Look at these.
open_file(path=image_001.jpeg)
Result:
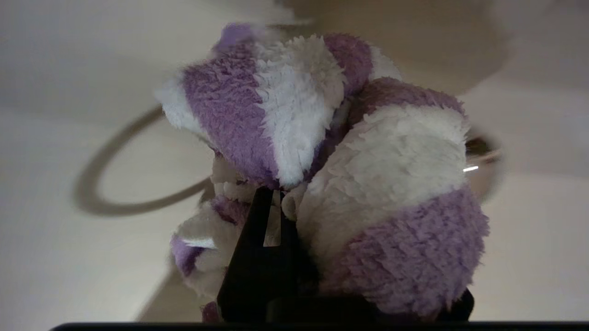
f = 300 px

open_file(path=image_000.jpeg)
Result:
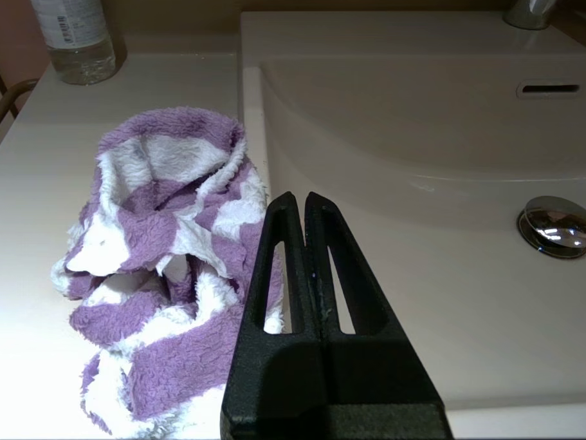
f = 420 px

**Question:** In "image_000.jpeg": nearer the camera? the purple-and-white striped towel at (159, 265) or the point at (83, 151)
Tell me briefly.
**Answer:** The purple-and-white striped towel at (159, 265), it seems.

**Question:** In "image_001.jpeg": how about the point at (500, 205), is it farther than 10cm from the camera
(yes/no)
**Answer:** yes

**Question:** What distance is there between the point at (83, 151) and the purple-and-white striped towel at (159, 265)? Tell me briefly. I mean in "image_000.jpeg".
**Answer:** Looks like 27.3cm.

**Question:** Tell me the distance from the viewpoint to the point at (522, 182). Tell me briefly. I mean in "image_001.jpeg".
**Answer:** The point at (522, 182) sits about 25.4cm away.

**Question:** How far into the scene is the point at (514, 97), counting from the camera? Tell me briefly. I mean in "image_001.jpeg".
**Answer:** It's 23.9cm away.

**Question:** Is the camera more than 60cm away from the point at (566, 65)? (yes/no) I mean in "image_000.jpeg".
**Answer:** no

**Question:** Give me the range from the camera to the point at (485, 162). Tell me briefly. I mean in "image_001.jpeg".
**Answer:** Somewhere near 24.6cm.

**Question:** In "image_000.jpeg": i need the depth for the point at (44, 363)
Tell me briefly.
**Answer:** It's roughly 23.3cm from the lens.

